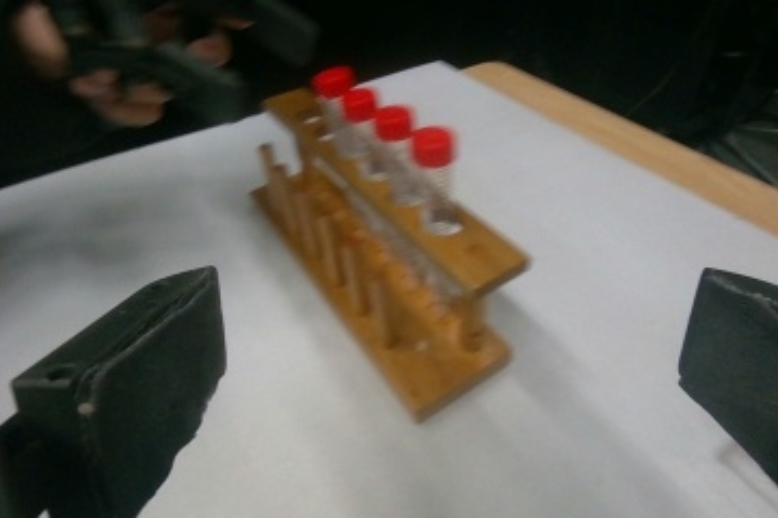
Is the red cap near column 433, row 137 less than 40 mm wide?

yep

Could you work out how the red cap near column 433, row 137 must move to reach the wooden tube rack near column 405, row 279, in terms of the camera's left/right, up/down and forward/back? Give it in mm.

left by 12, then down by 68, then forward by 99

